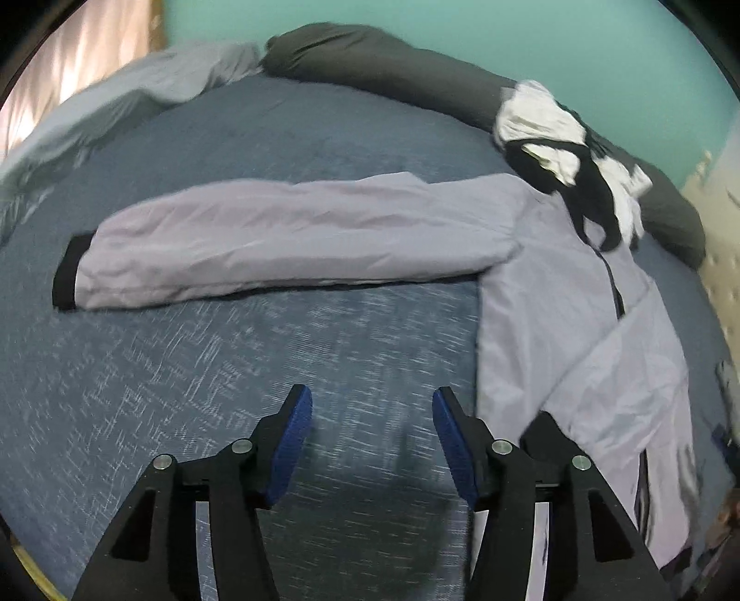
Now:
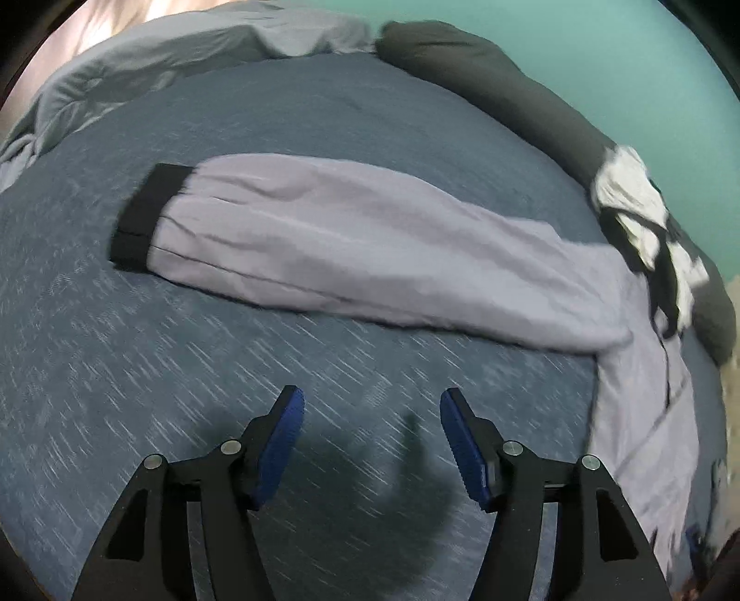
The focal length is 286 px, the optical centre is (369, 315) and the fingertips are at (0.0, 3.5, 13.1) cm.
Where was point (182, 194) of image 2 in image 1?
[88, 250]
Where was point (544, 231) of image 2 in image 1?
[397, 180]
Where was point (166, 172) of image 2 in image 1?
[78, 239]
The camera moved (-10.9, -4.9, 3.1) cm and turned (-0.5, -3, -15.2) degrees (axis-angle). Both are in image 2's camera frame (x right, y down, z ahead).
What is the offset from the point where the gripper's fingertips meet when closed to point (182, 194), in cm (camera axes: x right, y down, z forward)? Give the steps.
Same point in image 1: (88, 250)
Lens distortion: too large to triangulate
Depth ≈ 14.5 cm
Right of the camera ≈ -12.2 cm
Down from the camera ≈ -7.9 cm
From the fingertips = (right, down, depth) - fingertips = (-12.2, -7.9, 14.5) - (0.0, 3.5, 13.1) = (-12.2, -11.4, 1.4) cm
Between the fingers? no
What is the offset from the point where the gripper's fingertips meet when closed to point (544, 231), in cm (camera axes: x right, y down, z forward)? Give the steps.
Same point in image 1: (397, 180)
Lens distortion: too large to triangulate
Depth ≈ 26.3 cm
Right of the camera ≈ 19.3 cm
Down from the camera ≈ -9.3 cm
From the fingertips = (right, down, depth) - fingertips = (19.3, -9.3, 26.3) - (0.0, 3.5, 13.1) = (19.3, -12.8, 13.2) cm
Between the fingers? no
